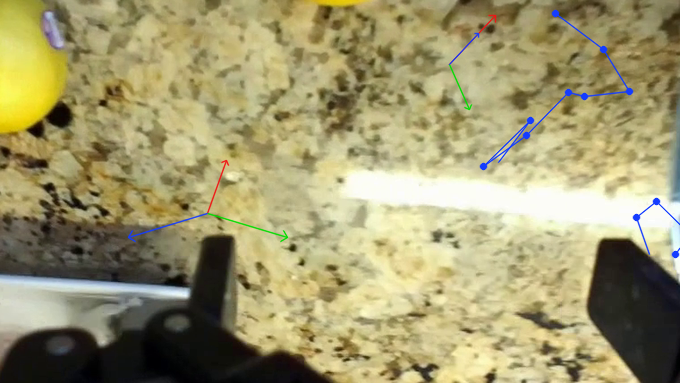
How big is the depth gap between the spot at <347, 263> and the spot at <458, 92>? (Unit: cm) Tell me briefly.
Looks like 5.5 centimeters.
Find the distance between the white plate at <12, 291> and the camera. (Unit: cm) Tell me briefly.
It's roughly 36.0 centimeters from the lens.
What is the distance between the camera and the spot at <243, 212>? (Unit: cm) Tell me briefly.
It's roughly 34.0 centimeters from the lens.
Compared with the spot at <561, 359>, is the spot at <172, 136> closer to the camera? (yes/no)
Yes
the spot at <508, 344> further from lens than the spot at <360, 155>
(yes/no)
Yes
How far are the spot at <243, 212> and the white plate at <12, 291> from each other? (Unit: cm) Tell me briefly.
The distance is about 14.4 centimeters.
